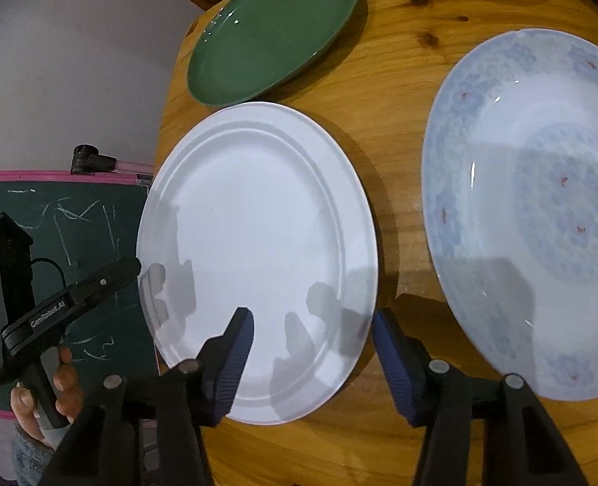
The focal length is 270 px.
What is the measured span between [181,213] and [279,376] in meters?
0.16

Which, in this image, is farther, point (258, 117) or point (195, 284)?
point (195, 284)

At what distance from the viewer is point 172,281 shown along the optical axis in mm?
229

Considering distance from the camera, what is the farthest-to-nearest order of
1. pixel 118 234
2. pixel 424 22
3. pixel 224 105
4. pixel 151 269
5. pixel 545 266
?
1. pixel 118 234
2. pixel 151 269
3. pixel 224 105
4. pixel 424 22
5. pixel 545 266

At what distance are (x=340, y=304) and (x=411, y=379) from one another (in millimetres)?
67

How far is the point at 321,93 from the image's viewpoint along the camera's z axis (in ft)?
0.58

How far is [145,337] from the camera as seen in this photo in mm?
477

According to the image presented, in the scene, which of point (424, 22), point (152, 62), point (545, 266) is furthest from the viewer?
point (152, 62)

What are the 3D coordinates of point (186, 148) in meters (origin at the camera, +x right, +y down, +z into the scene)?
(-0.095, -0.078, 0.204)

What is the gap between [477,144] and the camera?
0.362 feet

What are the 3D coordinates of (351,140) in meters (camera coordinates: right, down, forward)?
(0.033, -0.066, 0.164)

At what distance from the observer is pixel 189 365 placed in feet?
0.26

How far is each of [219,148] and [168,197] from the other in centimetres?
7.3

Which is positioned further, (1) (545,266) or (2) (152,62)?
(2) (152,62)

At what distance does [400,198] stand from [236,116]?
0.410ft

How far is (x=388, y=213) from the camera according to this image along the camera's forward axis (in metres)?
0.15

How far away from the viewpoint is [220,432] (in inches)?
8.43

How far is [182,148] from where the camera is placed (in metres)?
0.21

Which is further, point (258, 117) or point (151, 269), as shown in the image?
point (151, 269)

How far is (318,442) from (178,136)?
1.056ft

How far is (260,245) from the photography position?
0.595ft

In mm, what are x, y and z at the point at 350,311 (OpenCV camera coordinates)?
(25, 34, 132)

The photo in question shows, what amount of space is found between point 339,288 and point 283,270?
0.04 m
